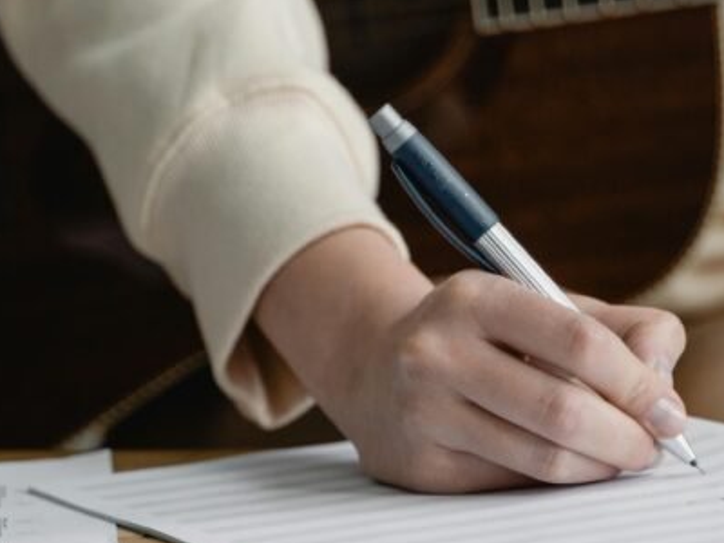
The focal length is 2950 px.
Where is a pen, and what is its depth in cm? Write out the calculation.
Position in the image: (471, 221)
Edge pixels: (373, 116), (699, 467)
Span in pixels = √((699 - 373)² + (467 - 116)²) = 479 px
True span ≈ 16.3 cm
Depth = focal length × true span / span in pixels = 2950 × 16.3 / 479 = 100.4 cm
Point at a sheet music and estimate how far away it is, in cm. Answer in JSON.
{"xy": [538, 522], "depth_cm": 92.3}
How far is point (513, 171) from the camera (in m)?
1.430
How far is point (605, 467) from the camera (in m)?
0.960
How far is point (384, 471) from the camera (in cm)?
99.6
